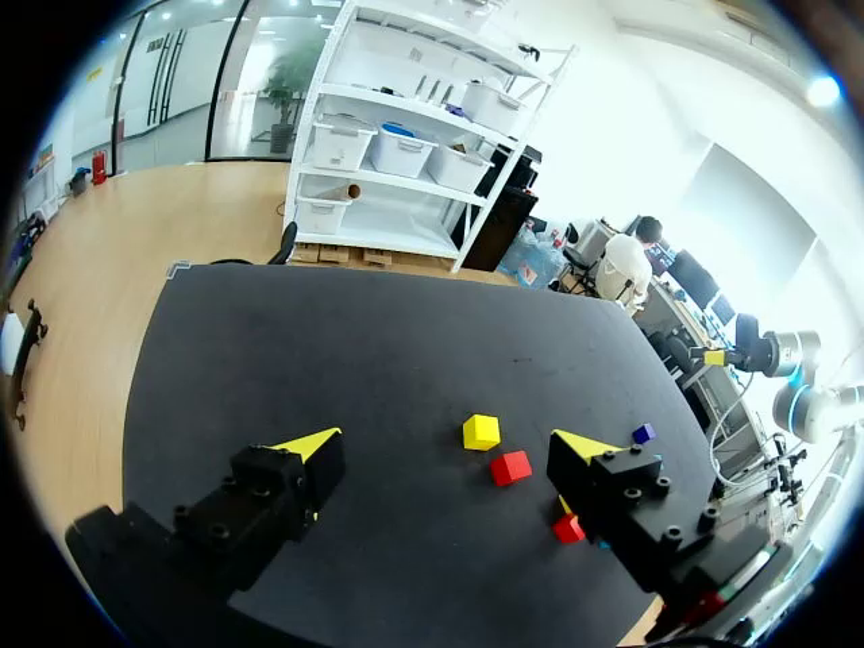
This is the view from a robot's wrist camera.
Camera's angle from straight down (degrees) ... 49
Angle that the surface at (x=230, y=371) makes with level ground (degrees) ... 0
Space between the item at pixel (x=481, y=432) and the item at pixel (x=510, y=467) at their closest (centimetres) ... 1.5
